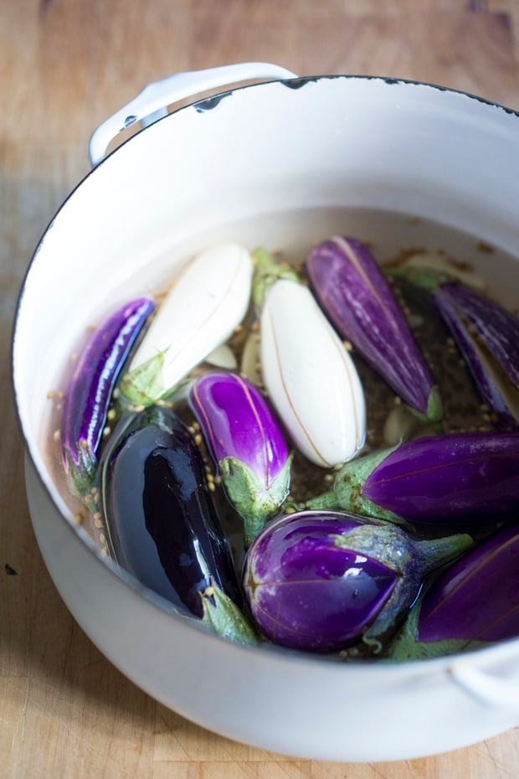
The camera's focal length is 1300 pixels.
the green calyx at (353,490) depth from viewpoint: 588 millimetres.
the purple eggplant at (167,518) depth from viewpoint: 566 millimetres.
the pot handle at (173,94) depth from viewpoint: 604 millimetres.
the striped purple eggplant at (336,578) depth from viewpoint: 533 millimetres.
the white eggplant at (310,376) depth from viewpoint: 626 millimetres.
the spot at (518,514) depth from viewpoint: 594 millimetres.
